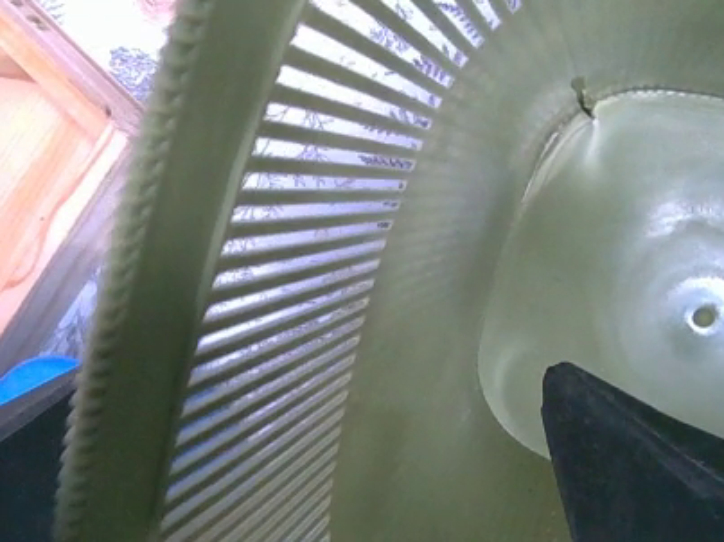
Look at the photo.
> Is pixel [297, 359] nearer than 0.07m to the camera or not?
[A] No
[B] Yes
[A]
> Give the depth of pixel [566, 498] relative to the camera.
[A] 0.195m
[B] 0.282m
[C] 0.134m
[C]
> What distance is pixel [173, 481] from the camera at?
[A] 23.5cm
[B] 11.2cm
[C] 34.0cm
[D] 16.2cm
[B]
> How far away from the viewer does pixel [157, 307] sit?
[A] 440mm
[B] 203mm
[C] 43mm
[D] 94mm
[D]
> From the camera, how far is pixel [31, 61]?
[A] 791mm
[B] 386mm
[B]
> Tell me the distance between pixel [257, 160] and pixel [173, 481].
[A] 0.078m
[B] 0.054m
[B]
